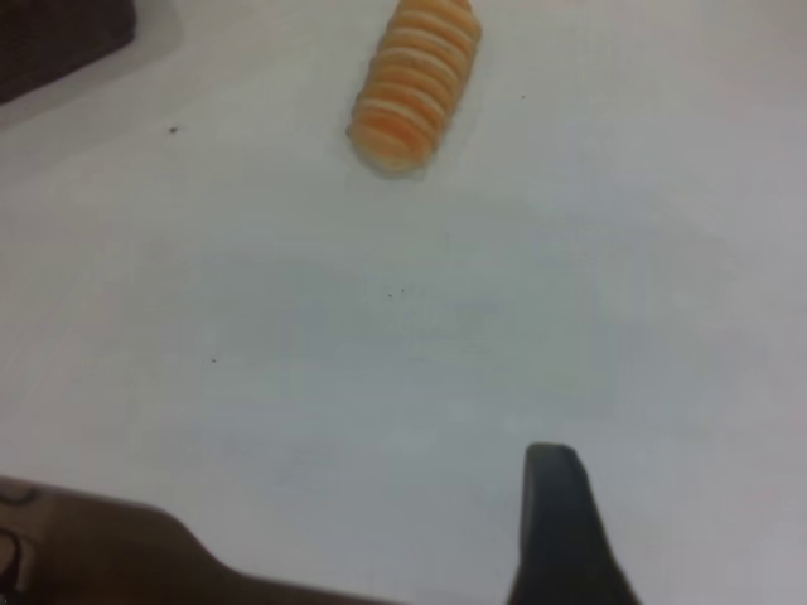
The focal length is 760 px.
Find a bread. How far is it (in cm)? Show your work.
Position in the image: (416, 82)
Edge pixels: (371, 63), (459, 101)
Apparent span = sqrt((459 - 371)^2 + (101 - 63)^2) = 96 px
Actual span ≈ 6.3 cm
Distance = focal length * actual span / apparent span = 760 * 6.3 / 96 = 49.9 cm
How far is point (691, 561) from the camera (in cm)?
40.9
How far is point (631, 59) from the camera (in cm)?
56.3
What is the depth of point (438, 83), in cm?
50.0
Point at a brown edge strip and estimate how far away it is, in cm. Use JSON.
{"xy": [88, 555], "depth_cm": 40.4}
